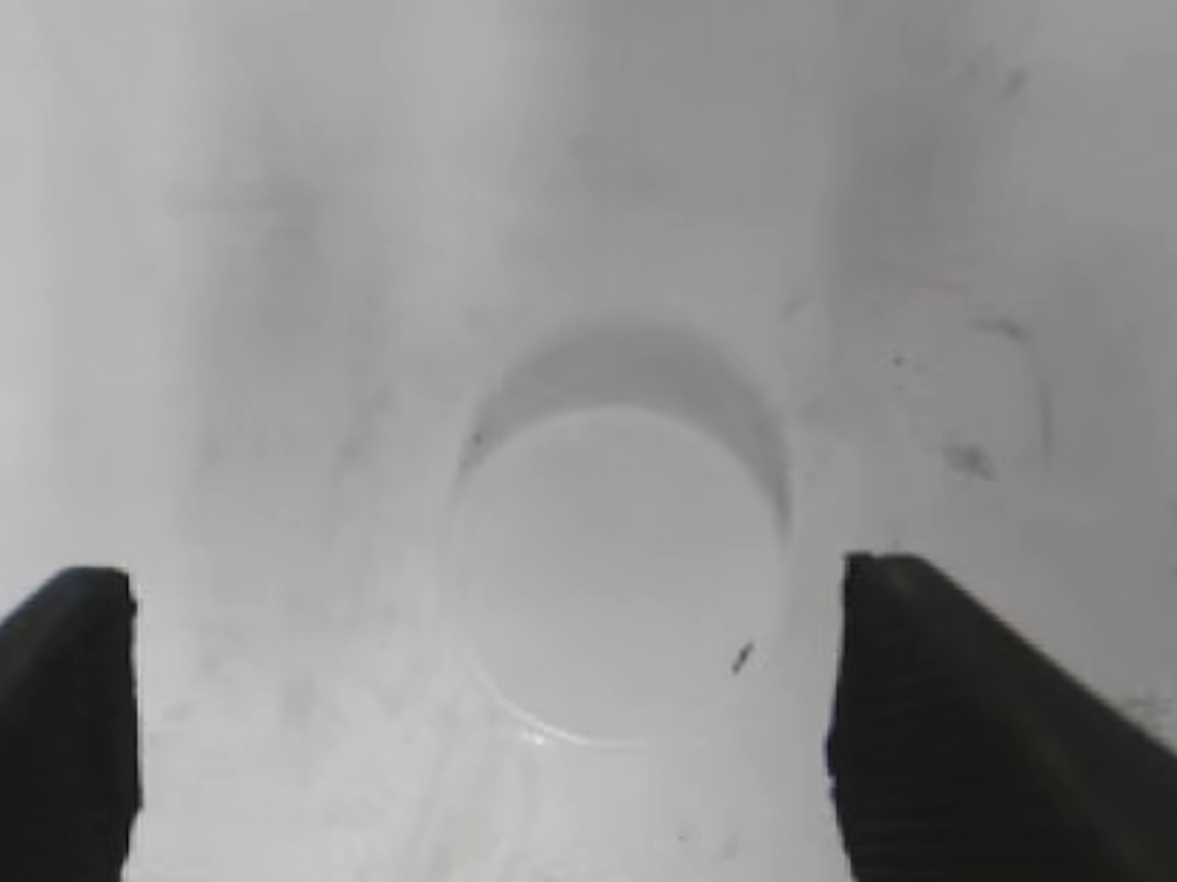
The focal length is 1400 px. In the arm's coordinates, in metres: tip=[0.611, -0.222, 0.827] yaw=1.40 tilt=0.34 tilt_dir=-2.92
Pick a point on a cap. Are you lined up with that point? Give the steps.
Cap: pixel (617, 568)
Where the gripper would land: (530, 551)
Offset right in the picture ≈ 0.010 m
Offset up in the picture ≈ -0.002 m
Picture right, in the arm's axes = (cos(yaw), sin(yaw)) = (cos(1.40), sin(1.40)) = (0.170, 0.985)
Picture up, in the arm's axes = (-sin(yaw), cos(yaw)) = (-0.985, 0.170)
Move = offset right · picture right + offset up · picture up = 0.010 · (0.170, 0.985) + (-0.002) · (-0.985, 0.170) = (0.004, 0.010) m
Target = tip + move = (0.611, -0.222) + (0.004, 0.010) = (0.615, -0.212) m
Distance to move = √(0.004² + 0.010²) = 0.011 m
Lined up (within 0.02 m)? 0.011 < 0.02, so yes
